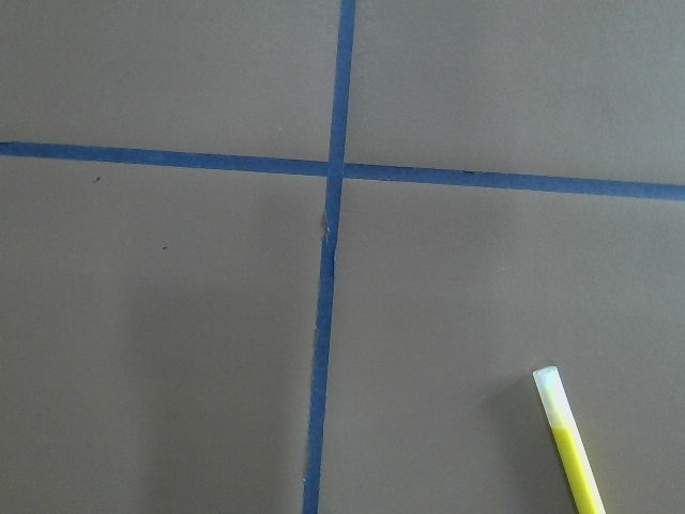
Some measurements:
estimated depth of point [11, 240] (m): 0.33
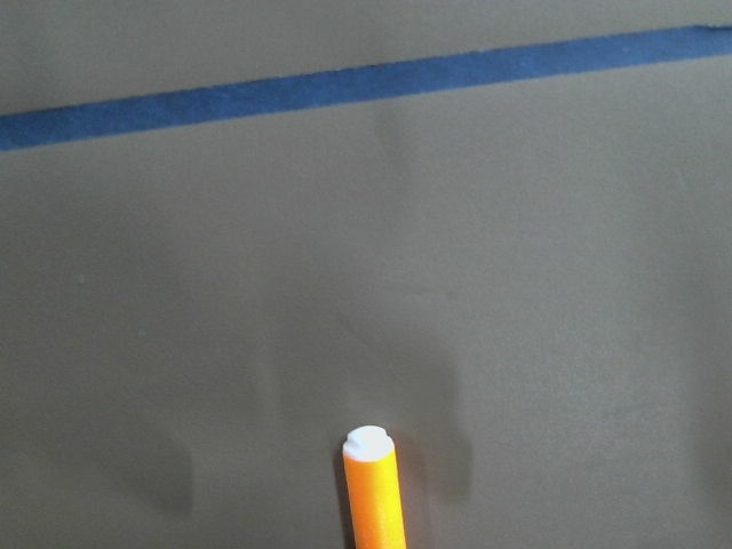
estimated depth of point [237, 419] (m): 0.17
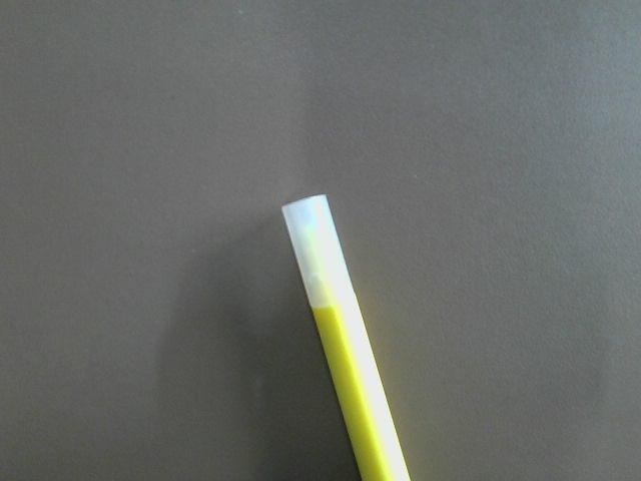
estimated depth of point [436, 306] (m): 0.16
